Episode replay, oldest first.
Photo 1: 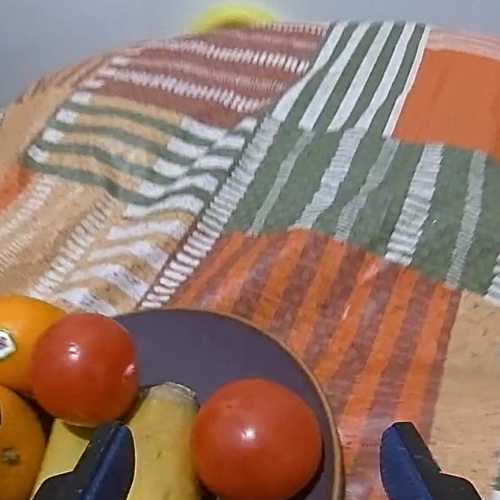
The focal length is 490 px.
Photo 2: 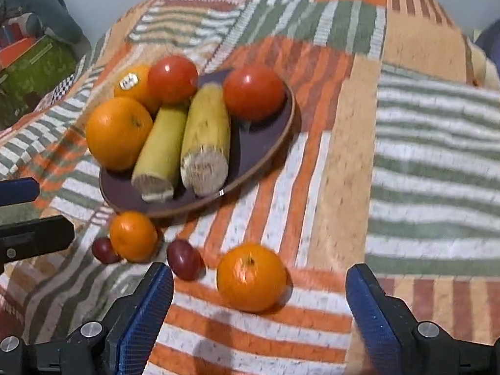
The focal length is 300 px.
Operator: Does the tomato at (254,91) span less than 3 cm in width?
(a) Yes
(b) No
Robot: (b)
